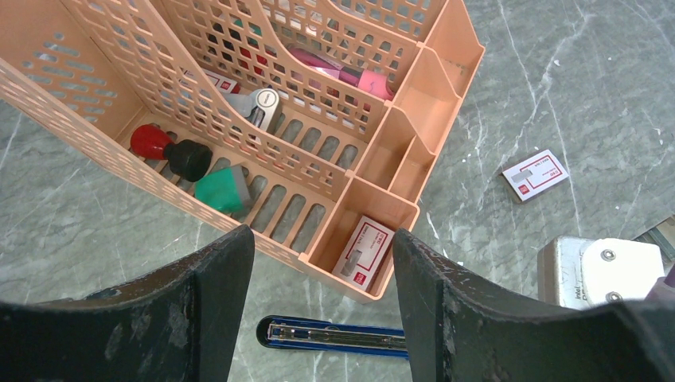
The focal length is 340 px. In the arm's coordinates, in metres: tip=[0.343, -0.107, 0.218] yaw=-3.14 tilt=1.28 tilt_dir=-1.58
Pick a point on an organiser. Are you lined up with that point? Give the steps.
Organiser: at (99, 55)
Where the gripper would land if lowered straight down: (322, 278)
Offset right in the picture ~ -0.208 m
Offset up in the picture ~ 0.189 m
Picture right, in the arm's axes = (cos(yaw), sin(yaw)) = (cos(-3.14), sin(-3.14)) = (-1.000, -0.002)
Picture up, in the arm's axes = (-sin(yaw), cos(yaw)) = (0.002, -1.000)
Move = offset right * picture right + offset up * picture up = -0.208 * (-1.000, -0.002) + 0.189 * (0.002, -1.000) = (0.208, -0.189) m
Goal = tip + move = (0.343, -0.107) + (0.208, -0.189) = (0.551, -0.296) m
Length of the move = sqrt(0.208**2 + (-0.189)**2) = 0.281 m
Lined up (within 0.02 m)? 0.281 >= 0.02, so no
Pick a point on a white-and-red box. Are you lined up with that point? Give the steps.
White-and-red box: at (537, 173)
Where the gripper would land if lowered straight down: (322, 278)
Offset right in the picture ~ 0.238 m
Offset up in the picture ~ 0.131 m
Picture right, in the arm's axes = (cos(yaw), sin(yaw)) = (cos(-3.14), sin(-3.14)) = (-1.000, -0.002)
Picture up, in the arm's axes = (-sin(yaw), cos(yaw)) = (0.002, -1.000)
Move = offset right * picture right + offset up * picture up = 0.238 * (-1.000, -0.002) + 0.131 * (0.002, -1.000) = (-0.238, -0.131) m
Goal = tip + move = (0.343, -0.107) + (-0.238, -0.131) = (0.105, -0.238) m
Length of the move = sqrt((-0.238)**2 + (-0.131)**2) = 0.272 m
Lined up (within 0.02 m)? 0.272 >= 0.02, so no
